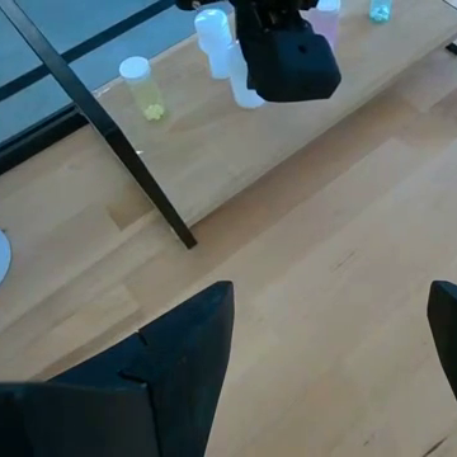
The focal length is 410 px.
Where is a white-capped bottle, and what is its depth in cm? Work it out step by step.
Pixel: (246, 99)
Edge pixels: (227, 50), (253, 108)
Size in pixels = sqrt((253 - 227)^2 + (108 - 50)^2) = 64 px
Actual size: about 5.8 cm
Depth = focal length * actual size / size in pixels = 410 * 5.8 / 64 = 37.2 cm
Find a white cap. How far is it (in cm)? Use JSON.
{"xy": [133, 67], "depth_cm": 36.8}
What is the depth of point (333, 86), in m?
0.298
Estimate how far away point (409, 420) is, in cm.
33.6
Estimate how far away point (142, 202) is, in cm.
43.0
